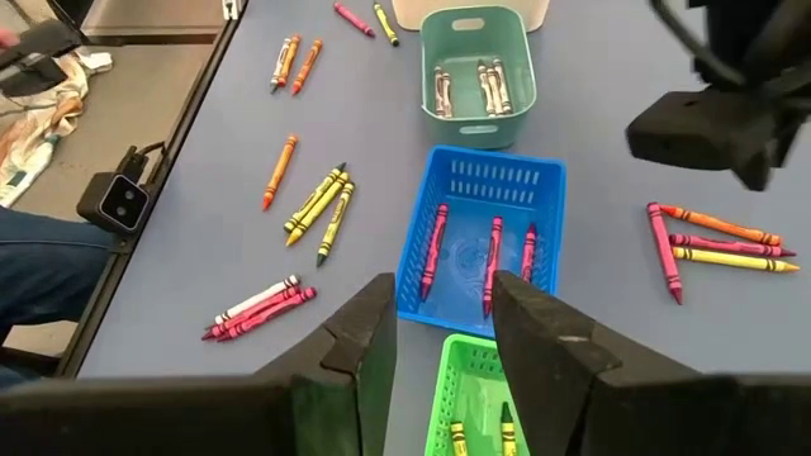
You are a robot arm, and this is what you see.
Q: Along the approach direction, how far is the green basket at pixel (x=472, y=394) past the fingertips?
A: 15.0 cm
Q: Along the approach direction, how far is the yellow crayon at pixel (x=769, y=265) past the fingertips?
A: 19.8 cm
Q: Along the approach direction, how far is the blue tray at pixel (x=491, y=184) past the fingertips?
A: 26.0 cm
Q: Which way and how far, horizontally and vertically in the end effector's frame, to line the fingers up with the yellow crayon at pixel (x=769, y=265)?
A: right by 28.1 cm; down by 8.7 cm
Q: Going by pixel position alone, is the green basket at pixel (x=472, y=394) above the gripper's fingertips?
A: no
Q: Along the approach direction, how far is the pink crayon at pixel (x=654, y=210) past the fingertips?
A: 24.2 cm
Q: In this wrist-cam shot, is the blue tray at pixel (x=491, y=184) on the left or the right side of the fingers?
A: right
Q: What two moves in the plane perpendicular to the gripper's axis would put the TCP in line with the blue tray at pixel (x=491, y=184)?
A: right by 6.8 cm; down by 3.8 cm
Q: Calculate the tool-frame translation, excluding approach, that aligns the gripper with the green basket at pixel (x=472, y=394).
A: right by 4.2 cm; down by 17.2 cm
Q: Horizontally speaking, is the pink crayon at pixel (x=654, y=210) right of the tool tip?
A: yes
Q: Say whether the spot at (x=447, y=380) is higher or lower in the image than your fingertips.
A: lower
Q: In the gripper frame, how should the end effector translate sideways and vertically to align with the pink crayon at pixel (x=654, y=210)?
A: right by 20.8 cm; down by 5.7 cm
